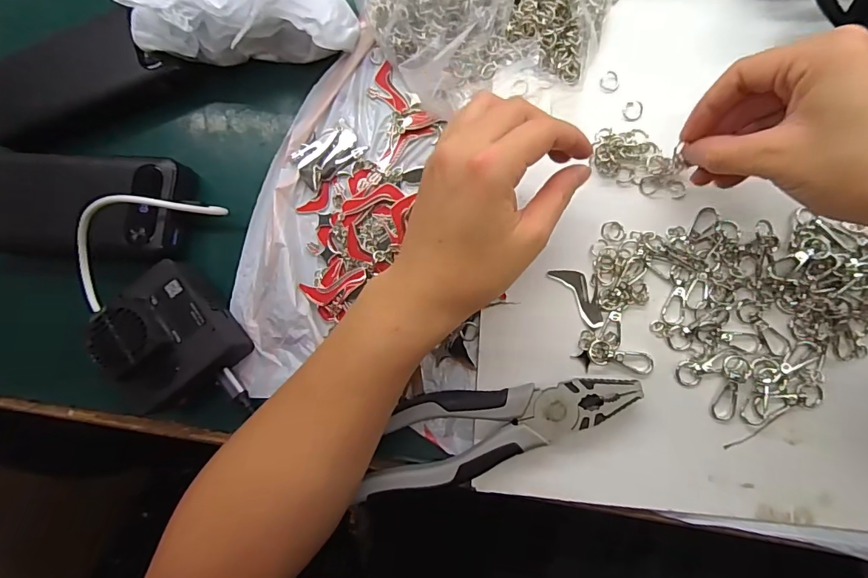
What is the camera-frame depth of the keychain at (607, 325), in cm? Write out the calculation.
Opposite edges: (562, 269), (635, 374)
Real span across the line of sight ≈ 8.1 cm
Span in the image = sqrt((635 - 562)^2 + (374 - 269)^2) = 128 px
Focal length ≈ 450 px
Distance = focal length * real span / span in the image = 450 * 8.1 / 128 = 28.5 cm
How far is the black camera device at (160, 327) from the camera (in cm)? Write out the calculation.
Opposite edges: (106, 377), (215, 290)
Real span across the line of sight ≈ 9.2 cm
Span in the image = sqrt((215 - 106)^2 + (377 - 290)^2) = 139 px
Distance = focal length * real span / span in the image = 450 * 9.2 / 139 = 29.8 cm
